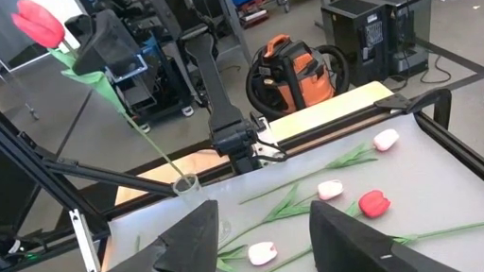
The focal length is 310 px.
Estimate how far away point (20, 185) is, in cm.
258.6
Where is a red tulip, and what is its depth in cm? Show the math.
Pixel: (35, 21)
Edges: (28, 35), (47, 11)
Span in pixels = √((47 - 28)² + (35 - 11)²) = 31 px
True span ≈ 3.2 cm
Distance from the camera = focal length · true span / span in pixels = 310 · 3.2 / 31 = 32.0 cm
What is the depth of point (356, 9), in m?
1.959
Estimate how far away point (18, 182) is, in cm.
258.1
